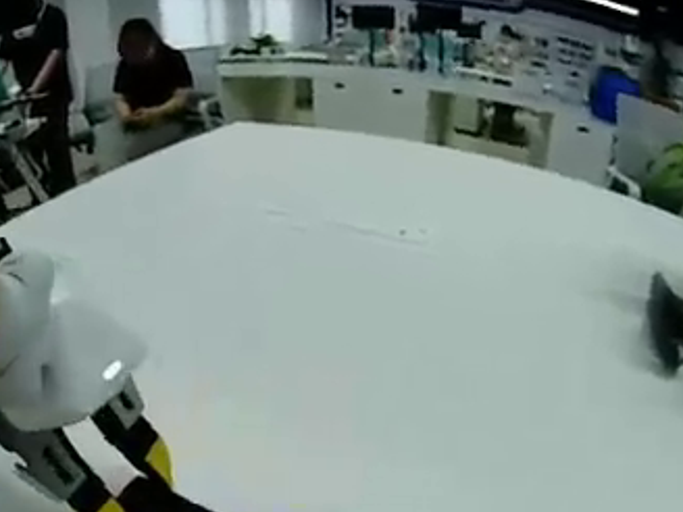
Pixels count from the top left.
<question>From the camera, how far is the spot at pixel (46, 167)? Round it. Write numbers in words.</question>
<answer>One hundred ninety-eight centimetres.</answer>
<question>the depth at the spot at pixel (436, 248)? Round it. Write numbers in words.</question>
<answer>Sixty-one centimetres.</answer>
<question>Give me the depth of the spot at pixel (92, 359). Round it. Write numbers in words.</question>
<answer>Fifteen centimetres.</answer>
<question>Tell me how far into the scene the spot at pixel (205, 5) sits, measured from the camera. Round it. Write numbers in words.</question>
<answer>Four hundred eleven centimetres.</answer>
